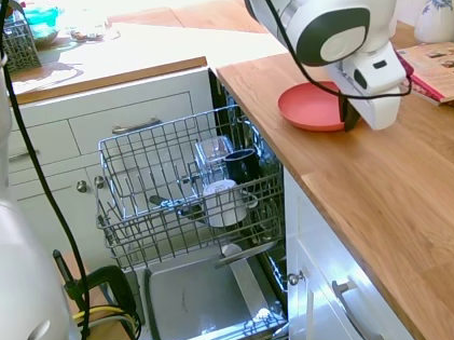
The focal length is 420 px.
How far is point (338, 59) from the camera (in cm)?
56.1
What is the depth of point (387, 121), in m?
0.65
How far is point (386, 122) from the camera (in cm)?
65.5
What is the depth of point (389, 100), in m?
0.63
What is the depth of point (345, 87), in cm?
71.0
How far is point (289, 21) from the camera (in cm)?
54.0
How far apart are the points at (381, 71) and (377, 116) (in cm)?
6.8
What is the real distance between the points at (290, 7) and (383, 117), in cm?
22.7
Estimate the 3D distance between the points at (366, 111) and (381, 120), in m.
0.03
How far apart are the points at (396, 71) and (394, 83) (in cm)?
1.8
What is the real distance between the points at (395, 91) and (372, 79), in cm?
4.7
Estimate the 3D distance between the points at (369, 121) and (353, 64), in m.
0.10
